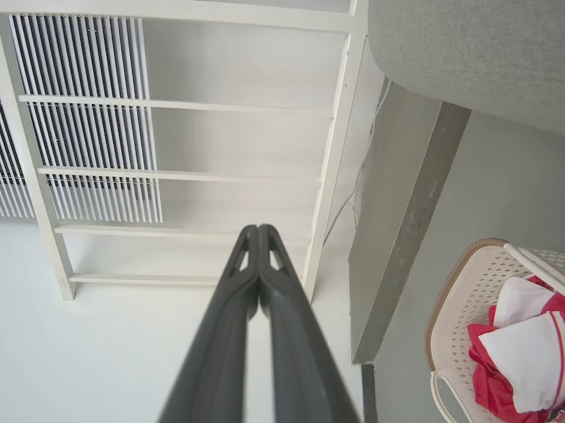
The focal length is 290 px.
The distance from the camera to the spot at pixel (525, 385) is 44.0 centimeters.
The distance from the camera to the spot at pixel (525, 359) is 44.4 centimeters.
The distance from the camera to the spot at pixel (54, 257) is 87.7 centimeters.
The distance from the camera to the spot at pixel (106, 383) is 89.2 centimeters.
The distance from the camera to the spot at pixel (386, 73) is 44.5 centimeters.
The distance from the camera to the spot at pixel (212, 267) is 106.1 centimeters.
